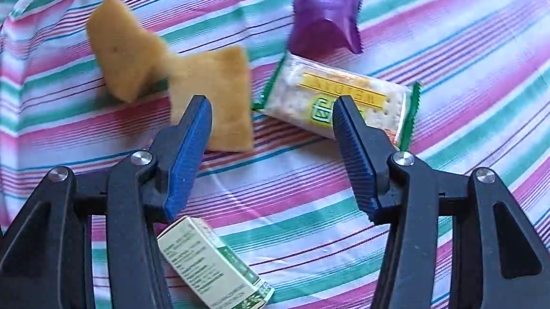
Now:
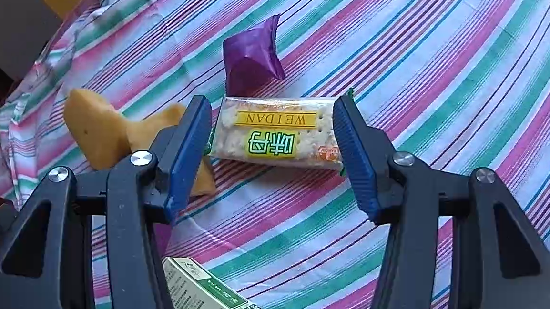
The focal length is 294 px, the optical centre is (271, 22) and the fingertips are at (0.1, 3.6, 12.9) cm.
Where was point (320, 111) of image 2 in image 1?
[389, 94]
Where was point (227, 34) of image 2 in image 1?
out of view
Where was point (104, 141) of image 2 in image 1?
[136, 65]
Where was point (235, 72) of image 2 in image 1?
[311, 30]
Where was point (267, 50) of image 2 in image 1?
[348, 20]
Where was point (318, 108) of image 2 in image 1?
[387, 91]
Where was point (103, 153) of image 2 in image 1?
[131, 79]
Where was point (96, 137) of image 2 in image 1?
[127, 59]
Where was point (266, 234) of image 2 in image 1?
[300, 208]
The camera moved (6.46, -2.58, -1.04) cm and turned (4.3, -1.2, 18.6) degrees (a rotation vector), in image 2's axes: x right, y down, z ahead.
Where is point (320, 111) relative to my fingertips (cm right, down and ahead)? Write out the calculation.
In image 1: (389, 94)
Lens distortion: too large to triangulate
Depth ≈ 18.9 cm
Right of the camera ≈ 3.3 cm
Down from the camera ≈ 5.9 cm
From the fingertips = (right, down, depth) − fingertips = (3.3, 5.9, 18.9) − (0.1, 3.6, 12.9) = (3.2, 2.3, 6.0) cm
Is that point where the fingertips would close? no
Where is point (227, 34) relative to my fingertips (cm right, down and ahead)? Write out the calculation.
In image 1: out of view, so can't triangulate
Depth ≈ 28.2 cm
Right of the camera = (x − centre x) × depth / focal length = (227 − 271) × 28.2 / 294 = -4.2 cm
Down from the camera = (y − centre y) × depth / focal length = (34 − 22) × 28.2 / 294 = 1.2 cm
From the fingertips = (right, down, depth) − fingertips = (-4.2, 1.2, 28.2) − (0.1, 3.6, 12.9) = (-4.3, -2.4, 15.3) cm
Is that point where the fingertips would close? no
